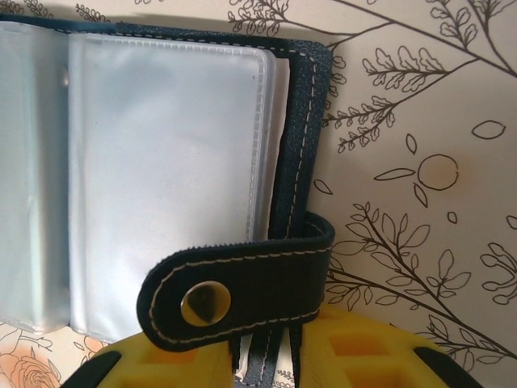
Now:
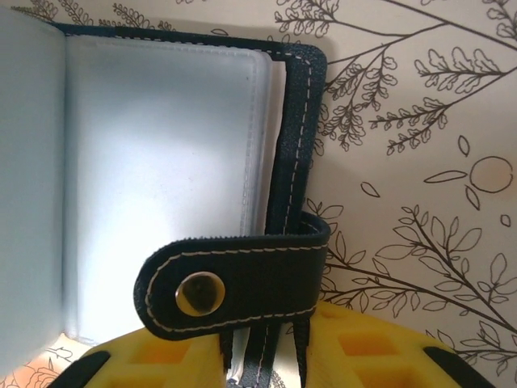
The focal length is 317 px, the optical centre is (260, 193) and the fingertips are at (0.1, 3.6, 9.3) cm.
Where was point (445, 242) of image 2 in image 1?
[395, 238]
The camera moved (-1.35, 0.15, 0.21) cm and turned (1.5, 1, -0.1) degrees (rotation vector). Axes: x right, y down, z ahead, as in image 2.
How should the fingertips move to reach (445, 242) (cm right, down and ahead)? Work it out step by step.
In image 1: (395, 238)
Lens distortion: small
With the camera's turn undone = (395, 238) rotated by (-1.5, -1, 0.1) degrees = (389, 246)
Disparity in x = 389 − 445 = -56 px
Pixels from centre = 389 − 260 = 129 px
Depth = (focal length × move right − pixels from centre × move ahead) ÷ disparity = (317 × (-1.35) − 129 × 0.21) ÷ (-56) = (-427.95 − 27.09) ÷ (-56) = -455.04 ÷ (-56) = 8.1 cm
Right of the camera = (x − centre x) × depth ÷ focal length = (445 − 260) × 8.1 ÷ 317 = 4.7 cm
Down from the camera = (y − centre y) × depth ÷ focal length = (242 − 193) × 8.1 ÷ 317 = 1.3 cm
Offset = (right, down, depth) − fingertips = (4.7, 1.3, 8.1) − (0.1, 3.6, 9.3) = (4.6, -2.3, -1.2) cm
Is that point where the fingertips would close? no
